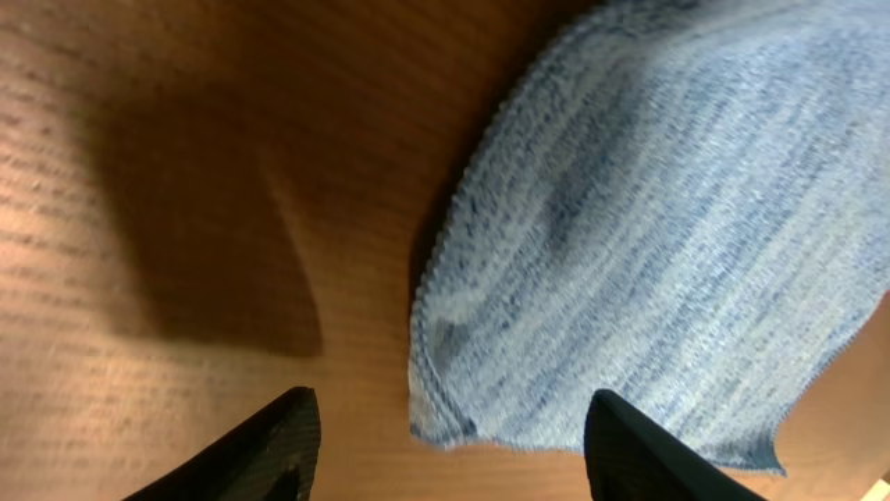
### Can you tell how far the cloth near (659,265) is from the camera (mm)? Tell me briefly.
Looks like 150 millimetres.

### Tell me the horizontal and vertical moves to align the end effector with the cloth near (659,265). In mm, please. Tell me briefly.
Needs 71 millimetres right and 2 millimetres up to point at the cloth near (659,265).

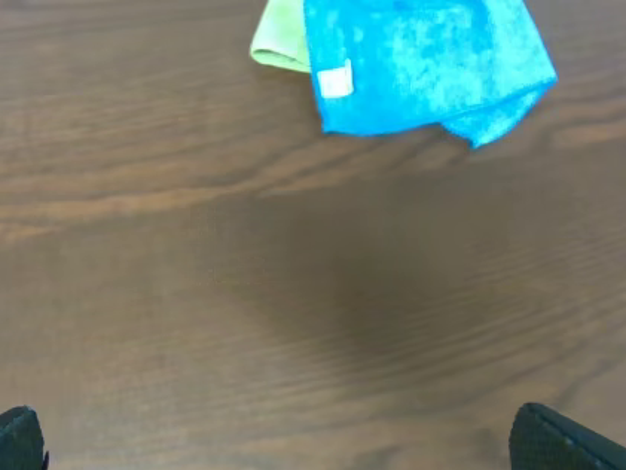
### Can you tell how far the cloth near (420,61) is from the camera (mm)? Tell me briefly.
Looks like 358 millimetres.

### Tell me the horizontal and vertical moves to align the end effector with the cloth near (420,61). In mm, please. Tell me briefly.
Needs 110 millimetres right and 61 millimetres up to point at the cloth near (420,61).

